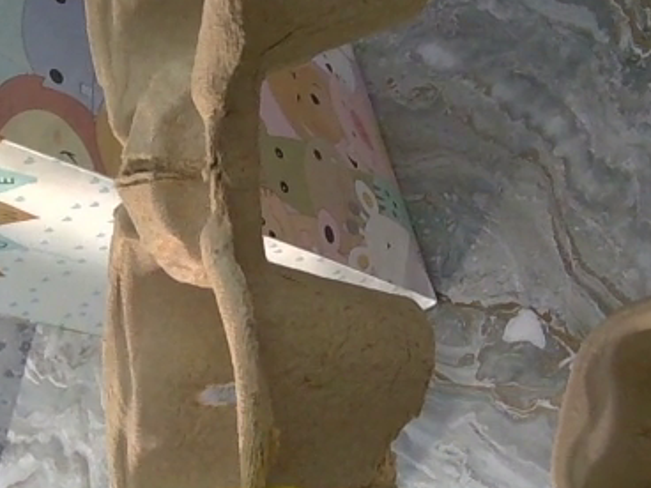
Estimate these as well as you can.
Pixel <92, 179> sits 23.1 cm from the camera.
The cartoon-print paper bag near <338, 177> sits 34.8 cm from the camera.
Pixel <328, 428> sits 10.5 cm from the camera.
